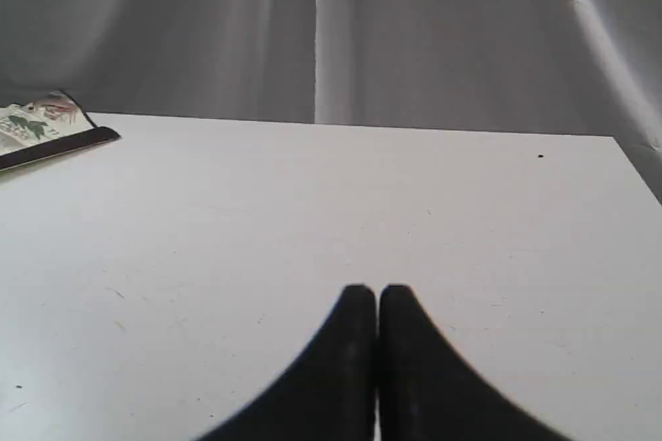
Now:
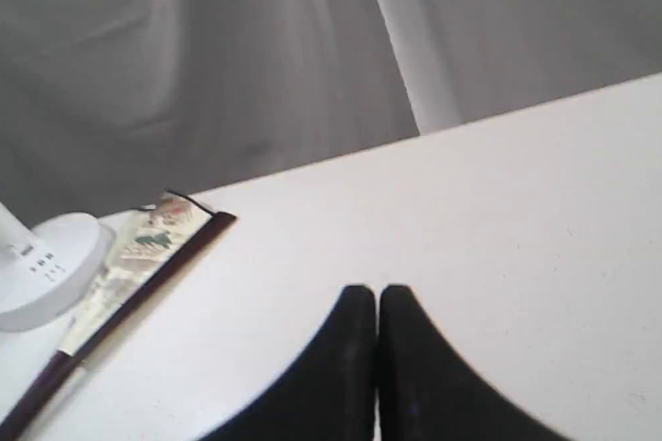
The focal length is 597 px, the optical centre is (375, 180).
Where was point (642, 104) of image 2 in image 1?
[514, 149]
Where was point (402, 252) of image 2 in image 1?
[274, 192]
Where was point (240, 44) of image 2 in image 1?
[175, 43]
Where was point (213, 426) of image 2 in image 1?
[24, 276]
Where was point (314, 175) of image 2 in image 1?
[212, 126]
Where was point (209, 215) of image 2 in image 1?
[92, 126]
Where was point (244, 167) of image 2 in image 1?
hidden
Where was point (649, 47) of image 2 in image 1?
hidden
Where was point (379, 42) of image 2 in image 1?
[306, 86]
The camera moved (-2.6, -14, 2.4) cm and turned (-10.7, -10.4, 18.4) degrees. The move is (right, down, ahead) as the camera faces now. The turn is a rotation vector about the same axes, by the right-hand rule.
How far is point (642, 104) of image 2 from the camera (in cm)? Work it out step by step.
Same point in image 1: (514, 149)
Lens distortion: small
Corrected for the turn = (514, 149) rotated by (10.7, 10.4, -18.4) degrees = (602, -35)
Parallax in y = -35 - 104 = -139 px
Pixels from centre = -35 - 180 = -215 px
Depth = (focal length * move down - pixels from centre * move ahead) / parallax = (597 * (-14) - (-215) * 2.4) / (-139) = (-8358 - (-516)) / (-139) = -7842 / (-139) = 56.4 cm
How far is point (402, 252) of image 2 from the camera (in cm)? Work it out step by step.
Same point in image 1: (274, 192)
Lens distortion: small
Corrected for the turn = (274, 192) rotated by (10.7, 10.4, -18.4) degrees = (372, 96)
Parallax in y = 96 - 252 = -156 px
Pixels from centre = 96 - 180 = -84 px
Depth = (focal length * move down - pixels from centre * move ahead) / parallax = (597 * (-14) - (-84) * 2.4) / (-156) = (-8358 - (-201.6)) / (-156) = -8156.4 / (-156) = 52.3 cm
